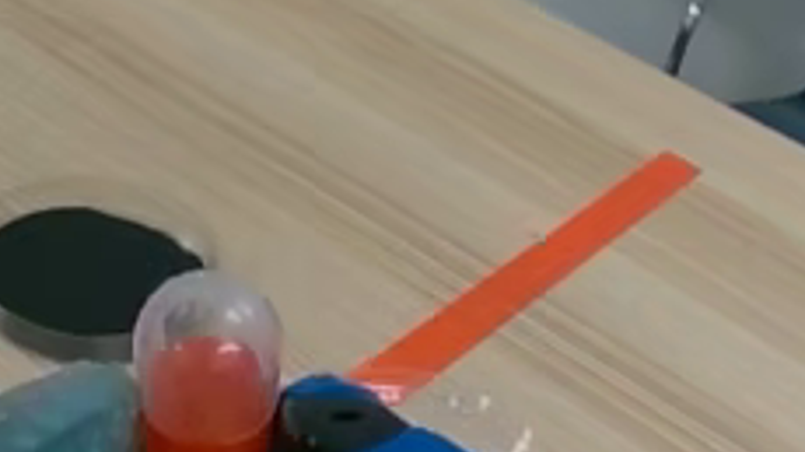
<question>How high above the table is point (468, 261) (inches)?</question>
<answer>~0.0 inches</answer>
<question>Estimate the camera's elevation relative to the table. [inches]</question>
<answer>~12.4 inches</answer>
